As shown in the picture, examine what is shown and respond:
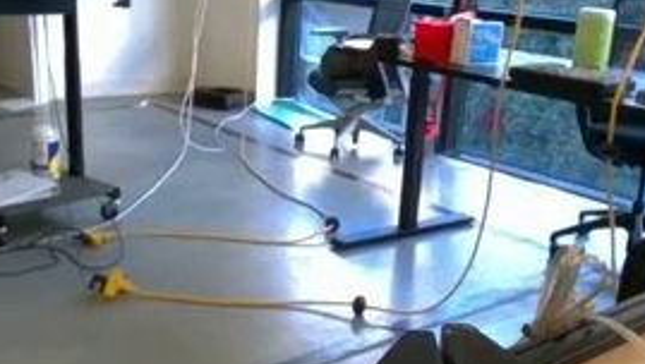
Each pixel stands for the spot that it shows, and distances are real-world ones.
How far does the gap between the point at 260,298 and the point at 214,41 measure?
300.3cm

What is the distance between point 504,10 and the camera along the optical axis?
12.636 feet

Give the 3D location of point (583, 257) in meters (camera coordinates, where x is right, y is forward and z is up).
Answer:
(0.198, 0.577, -0.057)

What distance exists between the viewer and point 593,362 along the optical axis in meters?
0.510

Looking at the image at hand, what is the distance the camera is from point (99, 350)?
6.729 ft

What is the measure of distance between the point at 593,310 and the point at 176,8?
4.726 meters

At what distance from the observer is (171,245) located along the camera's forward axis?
9.204 feet

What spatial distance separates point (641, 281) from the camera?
0.695 m

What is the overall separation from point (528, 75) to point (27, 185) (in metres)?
1.867

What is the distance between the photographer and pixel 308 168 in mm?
3887

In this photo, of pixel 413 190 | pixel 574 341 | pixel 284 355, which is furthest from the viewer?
pixel 413 190

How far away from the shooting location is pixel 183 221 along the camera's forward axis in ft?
9.968

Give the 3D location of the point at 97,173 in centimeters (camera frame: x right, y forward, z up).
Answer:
(-103.2, 360.9, 3.4)

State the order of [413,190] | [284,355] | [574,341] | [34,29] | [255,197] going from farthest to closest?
[34,29], [255,197], [413,190], [284,355], [574,341]

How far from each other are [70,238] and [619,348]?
8.313 feet

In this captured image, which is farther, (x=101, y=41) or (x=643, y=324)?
(x=101, y=41)

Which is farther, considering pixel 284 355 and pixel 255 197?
pixel 255 197

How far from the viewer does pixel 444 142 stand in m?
3.984

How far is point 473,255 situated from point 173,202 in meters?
1.266

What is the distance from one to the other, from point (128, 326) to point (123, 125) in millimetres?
2540

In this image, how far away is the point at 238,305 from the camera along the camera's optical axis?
2.361 meters

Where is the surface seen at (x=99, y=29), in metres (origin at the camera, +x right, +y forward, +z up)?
(-1.335, 4.761, 0.908)

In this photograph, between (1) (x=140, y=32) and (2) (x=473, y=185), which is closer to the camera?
(2) (x=473, y=185)
